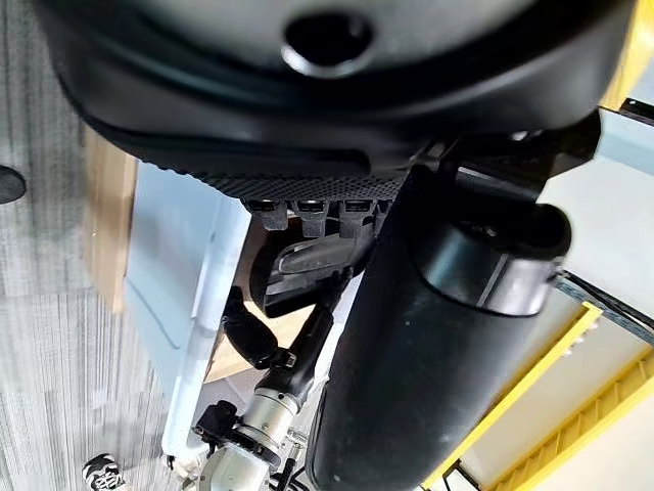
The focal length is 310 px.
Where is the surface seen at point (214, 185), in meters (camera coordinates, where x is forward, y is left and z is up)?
(0.088, 0.037, 0.021)

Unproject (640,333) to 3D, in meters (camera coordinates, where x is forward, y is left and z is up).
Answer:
(1.270, -1.242, -0.303)

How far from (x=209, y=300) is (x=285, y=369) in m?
0.108

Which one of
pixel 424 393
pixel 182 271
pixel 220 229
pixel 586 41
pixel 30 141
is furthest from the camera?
pixel 30 141

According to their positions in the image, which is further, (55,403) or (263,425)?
(55,403)

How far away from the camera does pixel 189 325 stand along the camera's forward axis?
339 mm

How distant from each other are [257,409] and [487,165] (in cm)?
32.8

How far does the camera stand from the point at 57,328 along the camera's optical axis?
654 millimetres

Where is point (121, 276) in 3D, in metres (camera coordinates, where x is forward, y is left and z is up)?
(0.538, 0.388, -0.028)

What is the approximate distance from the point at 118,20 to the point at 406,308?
6.1 cm

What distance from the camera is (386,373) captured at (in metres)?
0.069

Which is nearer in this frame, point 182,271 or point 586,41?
point 586,41

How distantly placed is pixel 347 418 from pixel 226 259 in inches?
9.62

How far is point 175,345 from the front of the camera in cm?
36.9

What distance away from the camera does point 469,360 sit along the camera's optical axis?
0.061 meters

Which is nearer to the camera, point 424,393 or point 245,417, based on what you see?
point 424,393

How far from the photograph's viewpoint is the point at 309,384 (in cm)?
33.8

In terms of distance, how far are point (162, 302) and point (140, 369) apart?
0.628 meters

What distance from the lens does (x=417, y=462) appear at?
79 millimetres

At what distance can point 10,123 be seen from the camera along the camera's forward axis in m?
0.439

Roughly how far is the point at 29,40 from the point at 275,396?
58.2cm

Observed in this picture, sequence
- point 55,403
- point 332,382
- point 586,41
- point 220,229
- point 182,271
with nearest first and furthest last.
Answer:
point 586,41 → point 332,382 → point 220,229 → point 182,271 → point 55,403

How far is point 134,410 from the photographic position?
939 mm
